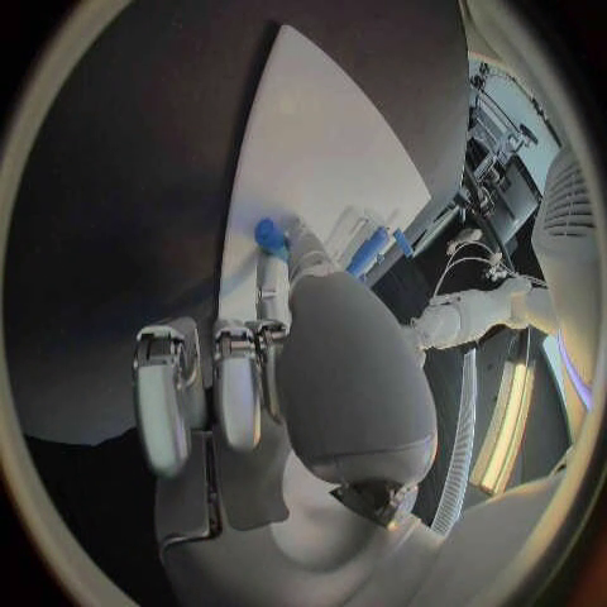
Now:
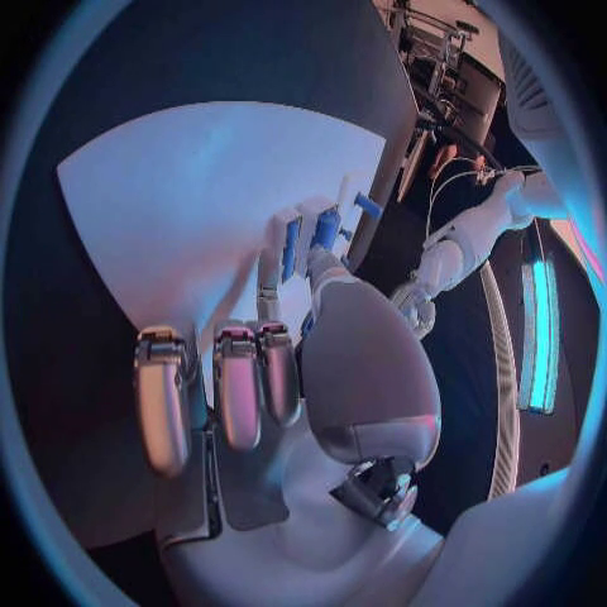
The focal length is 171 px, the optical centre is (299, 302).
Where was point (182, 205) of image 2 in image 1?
[320, 147]
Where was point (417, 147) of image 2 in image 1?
[446, 217]
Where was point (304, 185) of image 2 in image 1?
[375, 197]
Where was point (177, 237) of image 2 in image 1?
[303, 166]
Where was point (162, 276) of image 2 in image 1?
[275, 186]
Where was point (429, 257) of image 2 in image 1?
[432, 312]
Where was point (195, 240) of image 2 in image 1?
[309, 180]
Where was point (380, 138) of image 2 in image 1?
[427, 192]
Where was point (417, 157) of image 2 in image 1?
[442, 226]
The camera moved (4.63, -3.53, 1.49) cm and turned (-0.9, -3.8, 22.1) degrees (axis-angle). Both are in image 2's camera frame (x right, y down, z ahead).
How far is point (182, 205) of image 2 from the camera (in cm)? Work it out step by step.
Match in image 1: (320, 147)
Lens distortion: too large to triangulate
Estimated depth ≈ 6.7 cm
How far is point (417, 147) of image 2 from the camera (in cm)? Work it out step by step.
Match in image 1: (446, 217)
Lens distortion: too large to triangulate
Estimated depth ≈ 104.6 cm
